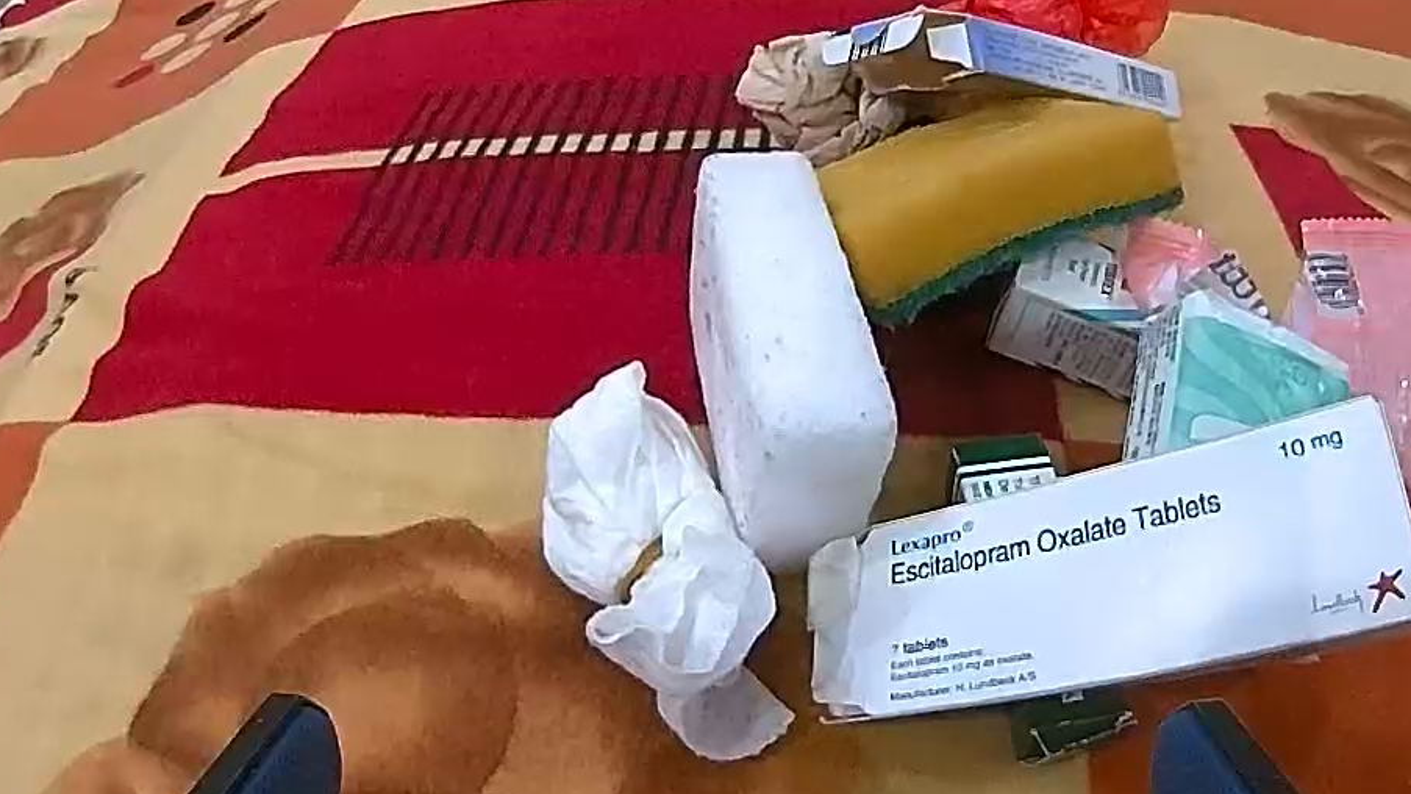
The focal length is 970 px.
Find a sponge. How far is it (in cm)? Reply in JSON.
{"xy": [782, 346], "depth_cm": 19.1}
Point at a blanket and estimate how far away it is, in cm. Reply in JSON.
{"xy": [149, 402], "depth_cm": 27.5}
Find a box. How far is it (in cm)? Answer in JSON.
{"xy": [1260, 543], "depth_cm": 15.5}
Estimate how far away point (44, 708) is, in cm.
20.8
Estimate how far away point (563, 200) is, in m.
0.319
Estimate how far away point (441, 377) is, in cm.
27.2
